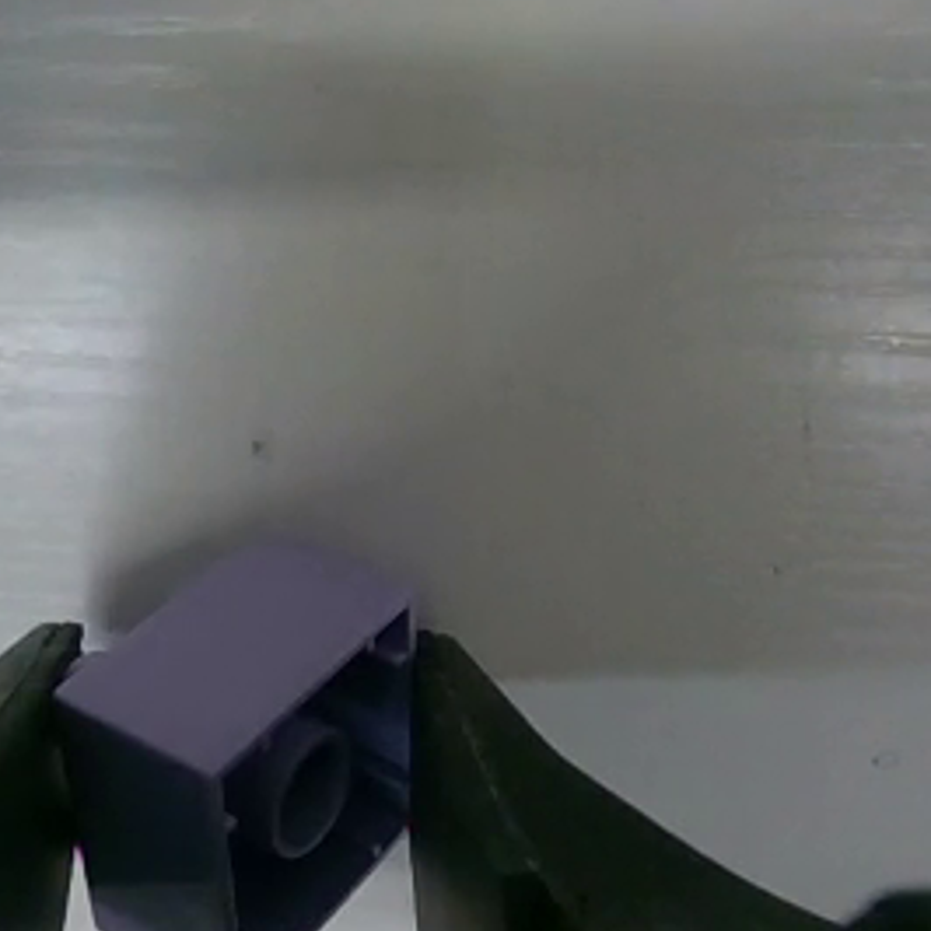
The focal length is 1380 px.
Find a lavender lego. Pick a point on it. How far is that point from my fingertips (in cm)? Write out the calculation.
Where the fingertips would meet: at (242, 664), depth: about 14.9 cm
Lavender lego: at (239, 740), depth: about 12.2 cm
Ahead = object depth - fingertip depth = 12.2 - 14.9 = -2.7 cm
Right of the fingertips: about 0.1 cm
Down from the fingertips: about 0.3 cm
Total distance = sqrt(ahead^2 + right^2 + down^2) = sqrt((-2.7)^2 + 0.1^2 + 0.3^2) = 2.7 cm
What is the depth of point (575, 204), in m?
0.123
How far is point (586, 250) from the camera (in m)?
0.125
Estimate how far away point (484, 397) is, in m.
0.134
